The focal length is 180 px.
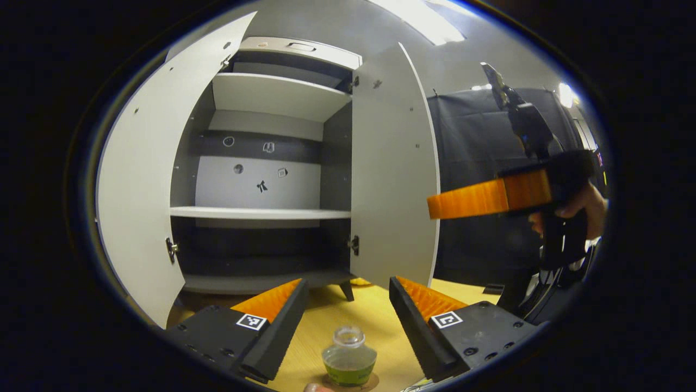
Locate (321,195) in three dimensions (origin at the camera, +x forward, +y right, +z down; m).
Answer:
(0.700, -0.107, -0.015)

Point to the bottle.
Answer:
[348, 359]

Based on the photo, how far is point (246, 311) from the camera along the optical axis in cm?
7.5

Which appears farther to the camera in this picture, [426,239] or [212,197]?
[212,197]

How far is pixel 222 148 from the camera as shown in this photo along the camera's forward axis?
506 mm

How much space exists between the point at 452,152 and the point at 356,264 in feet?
3.36

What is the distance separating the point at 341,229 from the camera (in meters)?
0.55

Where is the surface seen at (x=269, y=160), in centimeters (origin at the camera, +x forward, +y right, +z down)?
(61.2, -30.2, -16.7)

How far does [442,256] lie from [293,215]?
101.7 cm

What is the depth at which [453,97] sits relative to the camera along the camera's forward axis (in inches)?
36.51

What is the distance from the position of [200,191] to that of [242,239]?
26.0cm

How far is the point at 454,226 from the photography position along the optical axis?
93.3 cm

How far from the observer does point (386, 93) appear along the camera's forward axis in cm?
35.9

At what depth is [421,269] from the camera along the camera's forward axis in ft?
0.92

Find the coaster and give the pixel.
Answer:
[372, 385]

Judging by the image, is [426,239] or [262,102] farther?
[262,102]

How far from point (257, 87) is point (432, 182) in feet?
1.98

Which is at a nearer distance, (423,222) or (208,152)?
(423,222)

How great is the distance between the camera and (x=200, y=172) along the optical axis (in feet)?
1.52
